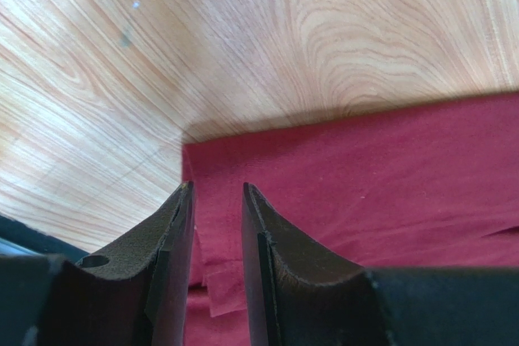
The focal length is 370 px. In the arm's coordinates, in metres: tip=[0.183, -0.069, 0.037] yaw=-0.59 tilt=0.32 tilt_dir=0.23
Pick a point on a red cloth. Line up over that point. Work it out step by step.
Red cloth: pixel (426, 185)
Spot straight below the gripper: (203, 145)
Gap right in the picture ≈ 0.140 m
Gap up in the picture ≈ -0.052 m
Picture right, in the arm's axes = (cos(yaw), sin(yaw)) = (cos(-0.59), sin(-0.59)) = (0.831, -0.556)
Picture up, in the arm's axes = (-sin(yaw), cos(yaw)) = (0.556, 0.831)
Move = gap right × picture right + gap up × picture up = 0.140 × (0.831, -0.556) + (-0.052) × (0.556, 0.831) = (0.087, -0.121) m
Goal = tip + move = (0.183, -0.069) + (0.087, -0.121) = (0.270, -0.190) m
Distance to move = √(0.087² + (-0.121)²) = 0.149 m
Already lined up (within 0.02 m)? 0.149 ≥ 0.02, so no
